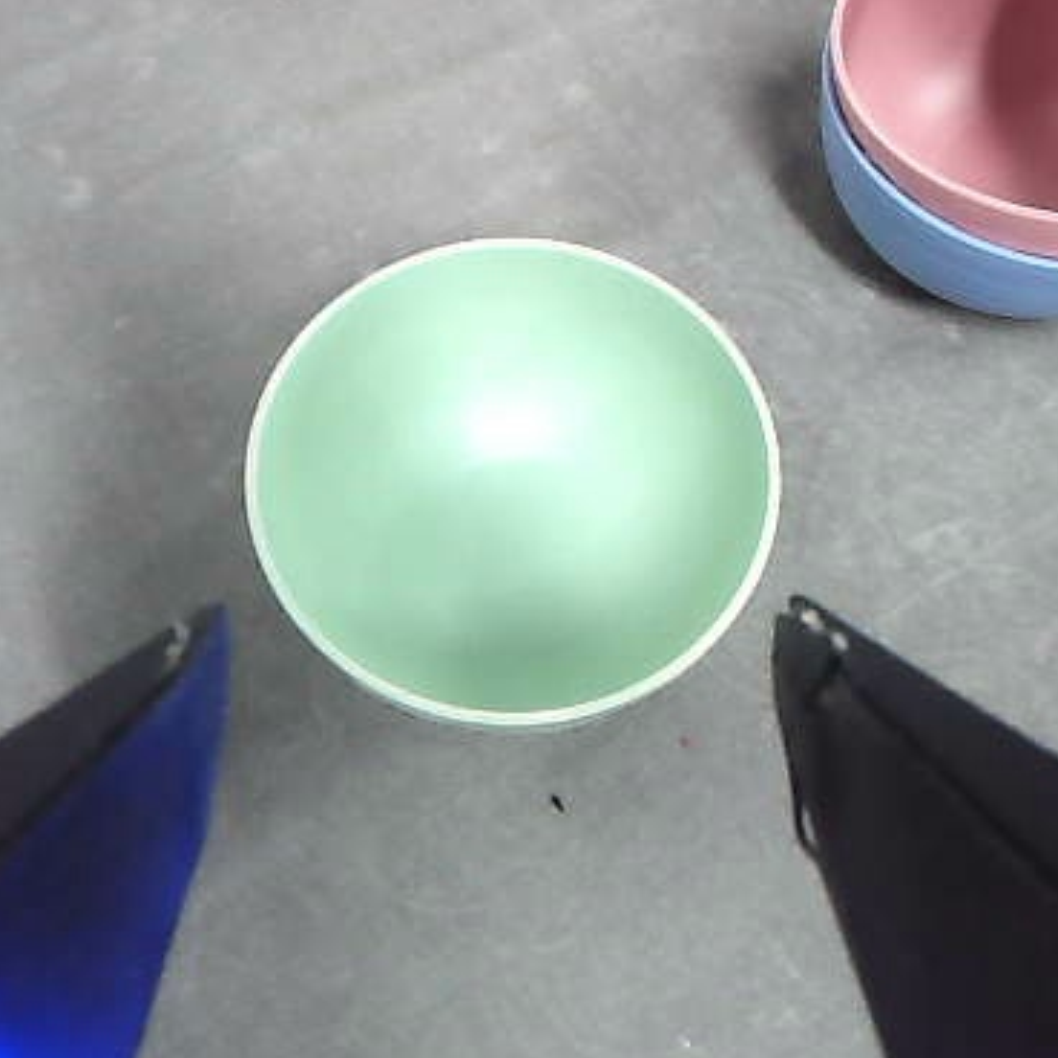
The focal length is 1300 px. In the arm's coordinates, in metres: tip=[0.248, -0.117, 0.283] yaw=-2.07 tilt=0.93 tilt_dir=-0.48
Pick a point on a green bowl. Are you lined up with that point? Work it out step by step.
Green bowl: pixel (513, 449)
Going straight down, the gripper lands at: (543, 1014)
Error right in the image ≈ -0.006 m
Error up in the image ≈ 0.169 m
Image right, in the arm's axes = (cos(yaw), sin(yaw)) = (cos(-2.07), sin(-2.07)) = (-0.479, -0.878)
Image up, in the arm's axes = (-sin(yaw), cos(yaw)) = (0.878, -0.479)
Move = error right × image right + error up × image up = -0.006 × (-0.479, -0.878) + 0.169 × (0.878, -0.479) = (0.151, -0.076) m
New position = tip + move = (0.248, -0.117) + (0.151, -0.076) = (0.399, -0.193) m
Distance to move = √(0.151² + (-0.076)²) = 0.169 m
Lined up (within 0.02 m)? 0.169 ≥ 0.02, so no
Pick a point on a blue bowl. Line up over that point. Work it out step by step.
Blue bowl: pixel (958, 265)
Going straight down, the gripper lands at: (543, 1014)
Error right in the image ≈ 0.139 m
Error up in the image ≈ 0.207 m
Image right, in the arm's axes = (cos(yaw), sin(yaw)) = (cos(-2.07), sin(-2.07)) = (-0.479, -0.878)
Image up, in the arm's axes = (-sin(yaw), cos(yaw)) = (0.878, -0.479)
Move = error right × image right + error up × image up = 0.139 × (-0.479, -0.878) + 0.207 × (0.878, -0.479) = (0.115, -0.221) m
New position = tip + move = (0.248, -0.117) + (0.115, -0.221) = (0.363, -0.338) m
Distance to move = √(0.115² + (-0.221)²) = 0.249 m
Lined up already (within 0.02 m)? 0.249 ≥ 0.02, so no
